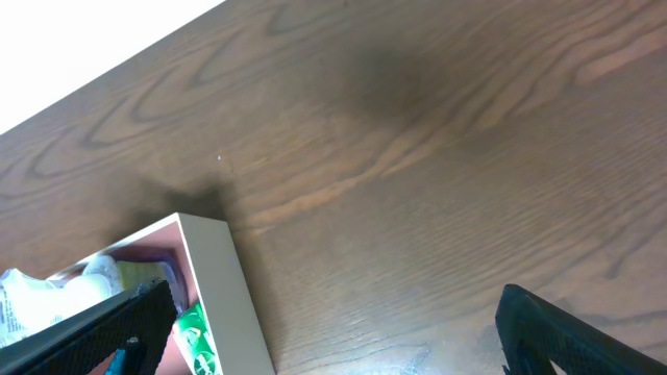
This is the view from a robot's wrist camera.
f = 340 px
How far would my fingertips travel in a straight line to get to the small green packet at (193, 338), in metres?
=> approx 0.338 m
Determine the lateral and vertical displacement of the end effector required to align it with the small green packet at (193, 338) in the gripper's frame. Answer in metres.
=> left 0.151 m, down 0.233 m
